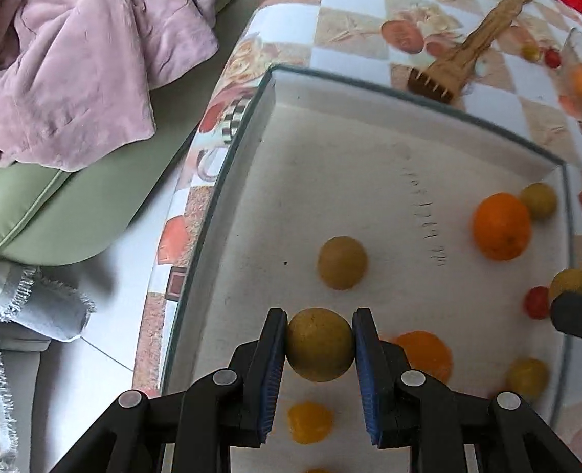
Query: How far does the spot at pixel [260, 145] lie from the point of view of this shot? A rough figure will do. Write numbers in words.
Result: nineteen centimetres
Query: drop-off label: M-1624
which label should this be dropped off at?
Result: it should be dropped off at M-1624.
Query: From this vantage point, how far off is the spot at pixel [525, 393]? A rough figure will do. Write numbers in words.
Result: twelve centimetres
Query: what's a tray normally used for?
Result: holding or carrying things
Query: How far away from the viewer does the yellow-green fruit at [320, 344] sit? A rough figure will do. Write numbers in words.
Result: ten centimetres
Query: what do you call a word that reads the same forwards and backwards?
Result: it's called a palindrome.
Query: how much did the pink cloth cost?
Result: i can't tell what the pink cloth cost from a photo.
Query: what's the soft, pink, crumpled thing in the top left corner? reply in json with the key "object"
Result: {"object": "cloth"}
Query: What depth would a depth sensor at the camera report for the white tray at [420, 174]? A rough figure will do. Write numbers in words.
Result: eighteen centimetres
